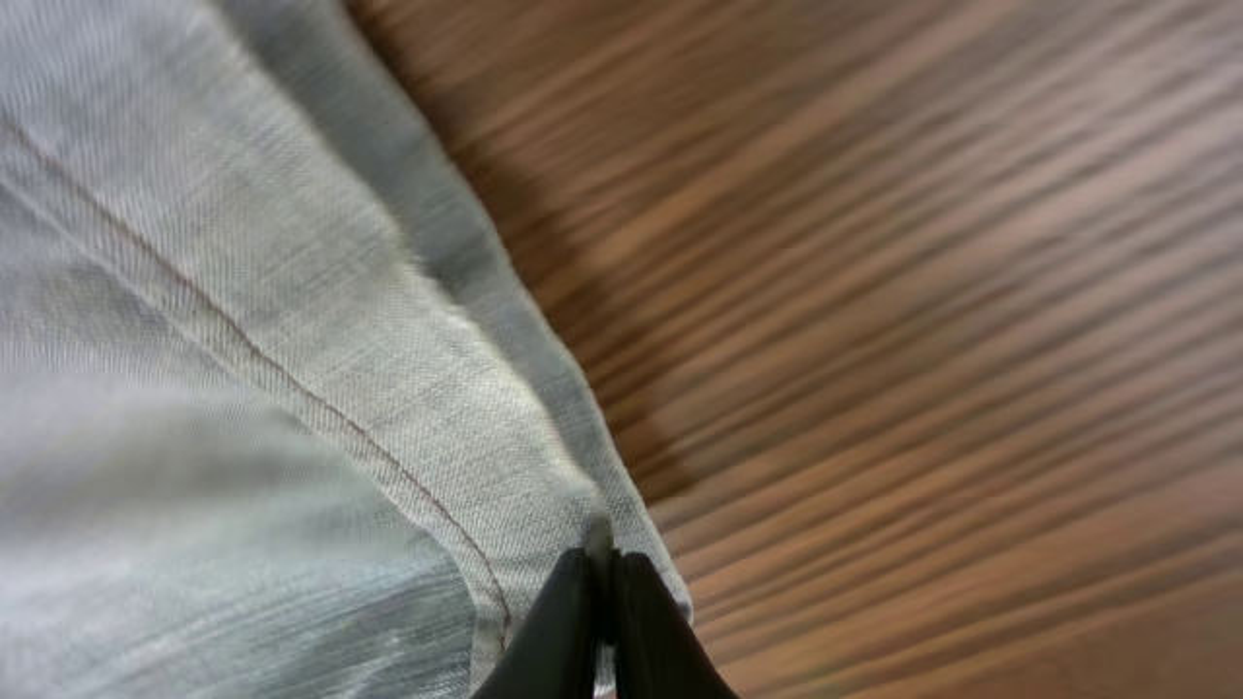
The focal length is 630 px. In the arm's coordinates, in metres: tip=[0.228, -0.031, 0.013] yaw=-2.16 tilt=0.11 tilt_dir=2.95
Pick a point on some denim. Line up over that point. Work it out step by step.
Denim: at (313, 468)
Spot straight below the gripper: (609, 467)
Gap right in the image ≈ -0.055 m
Gap up in the image ≈ -0.001 m
Image right, in the arm's axes = (cos(yaw), sin(yaw)) = (cos(-2.16), sin(-2.16)) = (-0.556, -0.831)
Image up, in the arm's axes = (-sin(yaw), cos(yaw)) = (0.831, -0.556)
Move = gap right × image right + gap up × image up = -0.055 × (-0.556, -0.831) + (-0.001) × (0.831, -0.556) = (0.030, 0.046) m
Goal = tip + move = (0.228, -0.031) + (0.030, 0.046) = (0.258, 0.015) m
Length of the move = √(0.030² + 0.046²) = 0.055 m
Lined up before moving (within 0.02 m)? 0.055 ≥ 0.02, so no
